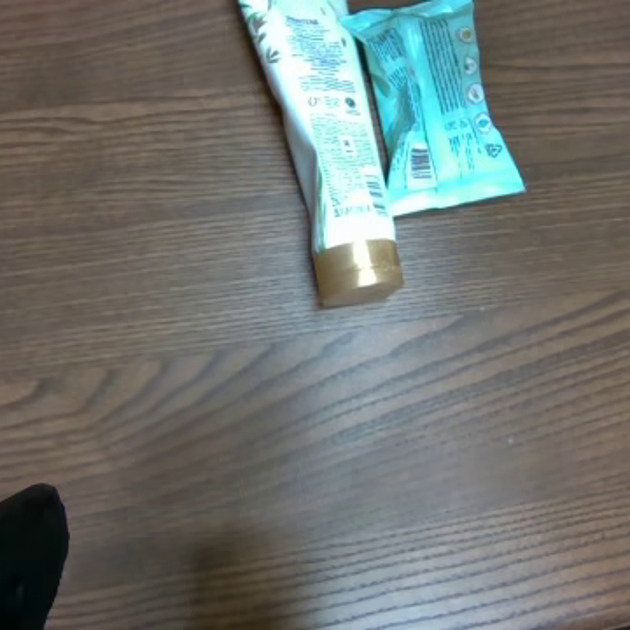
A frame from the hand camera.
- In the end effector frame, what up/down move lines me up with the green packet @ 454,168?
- up by 0.2 cm
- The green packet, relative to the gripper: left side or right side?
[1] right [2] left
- [1] right
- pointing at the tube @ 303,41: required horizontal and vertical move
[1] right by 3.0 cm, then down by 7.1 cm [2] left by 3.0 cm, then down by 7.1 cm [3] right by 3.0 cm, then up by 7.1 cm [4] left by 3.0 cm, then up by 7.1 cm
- [4] left by 3.0 cm, then up by 7.1 cm
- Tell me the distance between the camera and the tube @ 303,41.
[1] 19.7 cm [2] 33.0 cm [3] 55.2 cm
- [2] 33.0 cm
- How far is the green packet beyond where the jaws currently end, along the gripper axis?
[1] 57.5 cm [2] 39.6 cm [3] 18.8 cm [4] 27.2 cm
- [4] 27.2 cm
